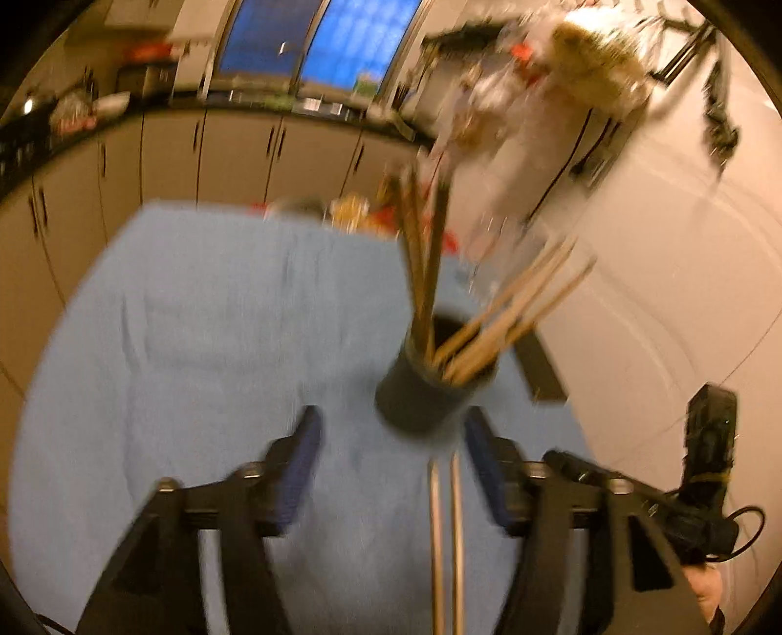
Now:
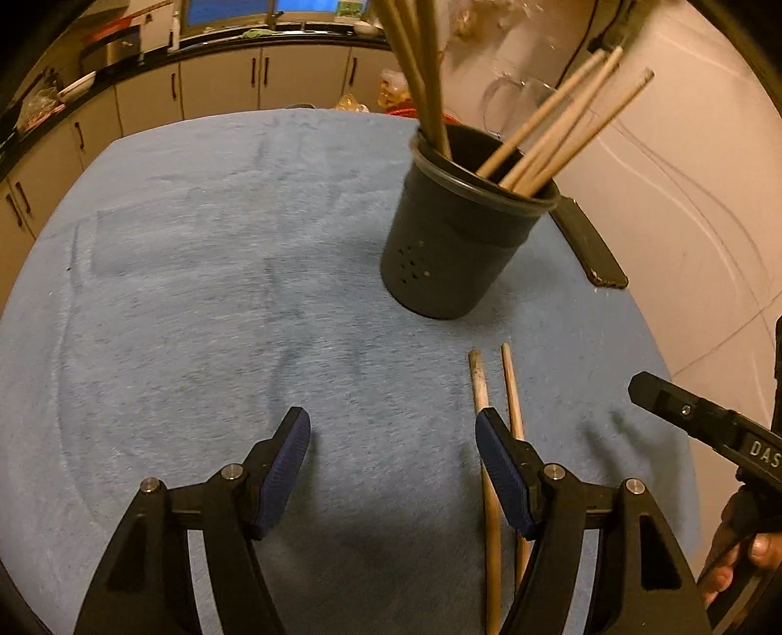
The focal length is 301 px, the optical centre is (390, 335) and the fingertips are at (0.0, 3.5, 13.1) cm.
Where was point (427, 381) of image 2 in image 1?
[399, 479]
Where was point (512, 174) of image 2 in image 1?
[469, 353]
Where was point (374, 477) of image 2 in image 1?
[360, 544]
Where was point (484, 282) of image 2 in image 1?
[442, 419]
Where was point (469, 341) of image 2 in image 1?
[429, 453]
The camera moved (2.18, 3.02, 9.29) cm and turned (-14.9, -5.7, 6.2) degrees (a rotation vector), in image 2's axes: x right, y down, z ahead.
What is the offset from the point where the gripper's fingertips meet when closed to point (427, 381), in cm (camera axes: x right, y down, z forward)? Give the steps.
Same point in image 1: (399, 479)
Lens distortion: too large to triangulate
Estimated depth ≈ 16.4 cm
Right of the camera = (x − centre x) × depth ÷ focal length = (427 − 390) × 16.4 ÷ 301 = 2.0 cm
Down from the camera = (y − centre y) × depth ÷ focal length = (381 − 335) × 16.4 ÷ 301 = 2.5 cm
Offset = (right, down, depth) − fingertips = (2.0, 2.5, 16.4) − (0.0, 3.5, 13.1) = (2.0, -1.0, 3.3) cm
Is that point where the fingertips would close? no
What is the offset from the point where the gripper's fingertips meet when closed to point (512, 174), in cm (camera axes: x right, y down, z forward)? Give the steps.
Same point in image 1: (469, 353)
Lens distortion: too large to triangulate
Estimated depth ≈ 13.6 cm
Right of the camera ≈ 6.6 cm
Down from the camera ≈ -8.7 cm
Offset = (right, down, depth) − fingertips = (6.6, -8.7, 13.6) − (0.0, 3.5, 13.1) = (6.6, -12.2, 0.5) cm
Is that point where the fingertips would close? no
